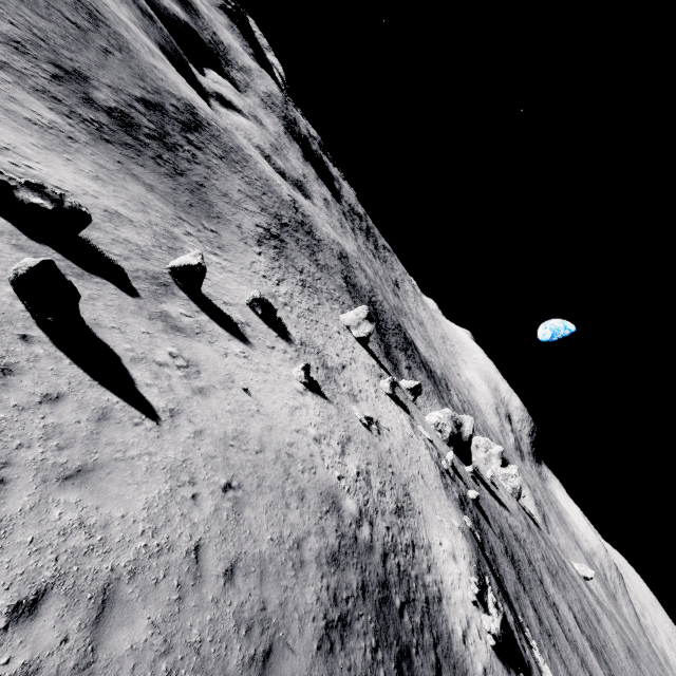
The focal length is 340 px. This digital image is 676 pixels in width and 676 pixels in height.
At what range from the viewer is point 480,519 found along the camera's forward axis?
41656 mm

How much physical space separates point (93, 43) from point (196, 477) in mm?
48042

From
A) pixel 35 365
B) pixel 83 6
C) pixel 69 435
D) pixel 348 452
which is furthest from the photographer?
pixel 83 6

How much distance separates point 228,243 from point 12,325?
31.5m

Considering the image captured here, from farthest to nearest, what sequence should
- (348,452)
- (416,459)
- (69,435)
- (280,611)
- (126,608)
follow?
1. (416,459)
2. (348,452)
3. (280,611)
4. (69,435)
5. (126,608)

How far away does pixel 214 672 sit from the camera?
659cm

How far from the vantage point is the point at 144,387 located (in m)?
10.5

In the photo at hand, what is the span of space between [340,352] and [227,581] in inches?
1340

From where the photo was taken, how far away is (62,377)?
8.34 metres

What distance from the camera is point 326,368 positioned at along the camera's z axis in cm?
3272

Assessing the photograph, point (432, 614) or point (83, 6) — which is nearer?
point (432, 614)

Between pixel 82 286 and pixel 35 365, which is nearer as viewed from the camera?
pixel 35 365

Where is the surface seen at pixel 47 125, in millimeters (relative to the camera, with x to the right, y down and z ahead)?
(-18497, -13528, 21484)

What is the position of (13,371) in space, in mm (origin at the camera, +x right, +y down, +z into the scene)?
(-7136, 731, 7426)

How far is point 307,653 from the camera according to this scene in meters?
8.70

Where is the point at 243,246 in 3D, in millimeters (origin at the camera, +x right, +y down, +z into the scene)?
(-11432, -11049, 40875)

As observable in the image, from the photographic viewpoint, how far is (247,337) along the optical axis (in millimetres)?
22891

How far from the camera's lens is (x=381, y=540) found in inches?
650

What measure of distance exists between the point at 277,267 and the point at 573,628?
74.1 m

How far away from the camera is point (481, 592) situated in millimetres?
22828

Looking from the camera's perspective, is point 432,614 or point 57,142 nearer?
point 432,614

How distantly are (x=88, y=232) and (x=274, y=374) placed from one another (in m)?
12.0

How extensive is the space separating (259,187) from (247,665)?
63.8m
